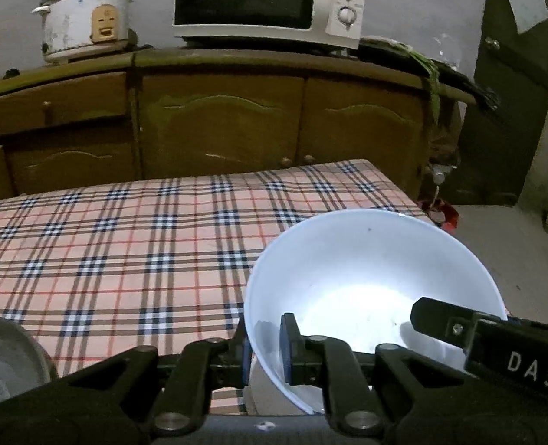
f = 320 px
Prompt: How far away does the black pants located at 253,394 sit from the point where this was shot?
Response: I don't see the black pants anywhere in the frame.

Prompt: Find the tablecloth and give the pixel.
Response: 118,250

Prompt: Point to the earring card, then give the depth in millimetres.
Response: This photo doesn't show any earring card.

Prompt: which one closer to camera, point 336,316 or the cabinet located at 226,129?
Response: Should be point 336,316.

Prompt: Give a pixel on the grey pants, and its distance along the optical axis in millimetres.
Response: I can't find the grey pants in this picture.

